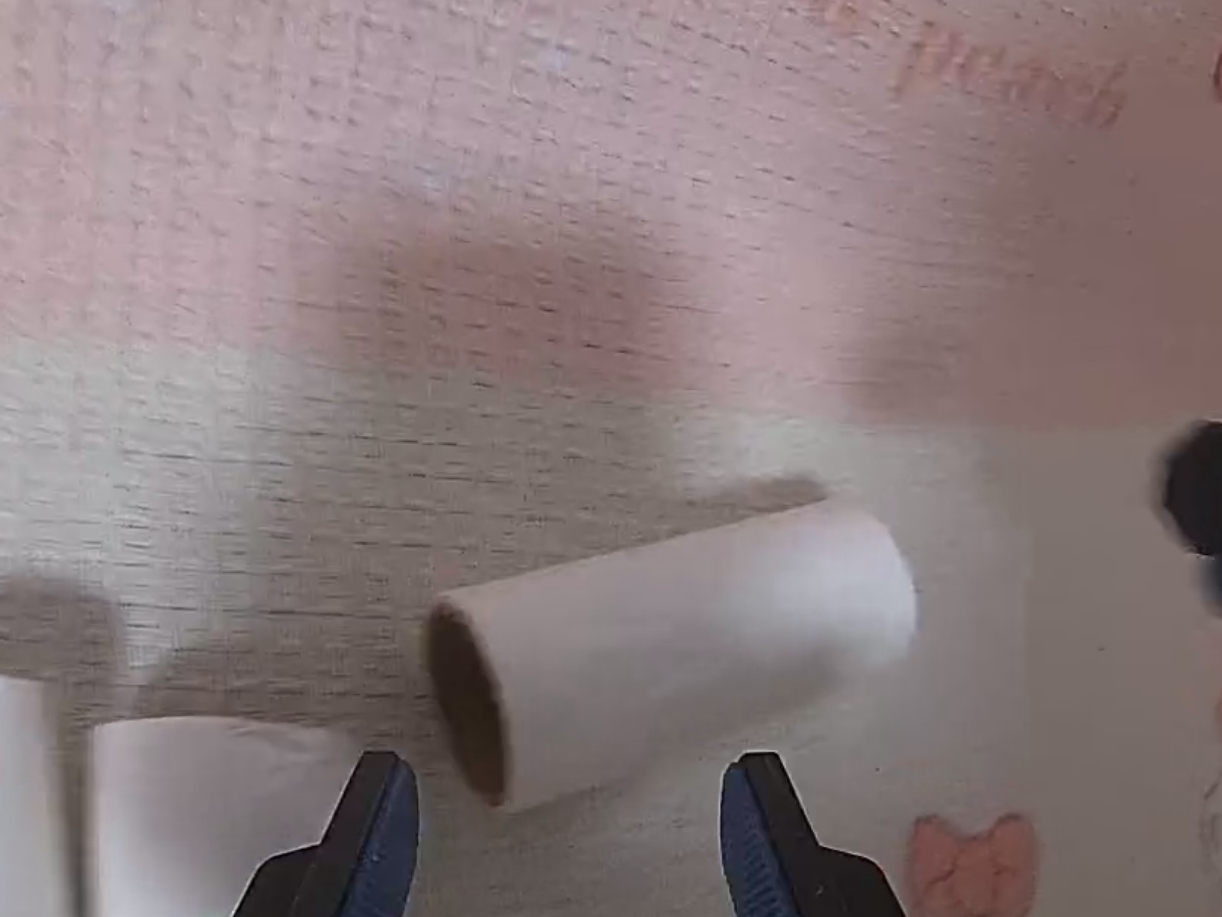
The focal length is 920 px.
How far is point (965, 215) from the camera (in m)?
0.252
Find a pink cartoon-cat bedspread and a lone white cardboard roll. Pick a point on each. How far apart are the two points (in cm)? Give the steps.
Pink cartoon-cat bedspread: pixel (454, 76), depth: about 18.8 cm
Lone white cardboard roll: pixel (670, 657), depth: about 16.5 cm
Gap across the image: about 13.5 cm
Depth gap = 18.8 - 16.5 = 2.3 cm
Total distance = sqrt(gap across the image^2 + depth gap^2) = sqrt(13.5^2 + 2.3^2) = 13.7 cm
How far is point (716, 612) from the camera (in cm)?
17.2
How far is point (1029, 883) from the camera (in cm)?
22.5
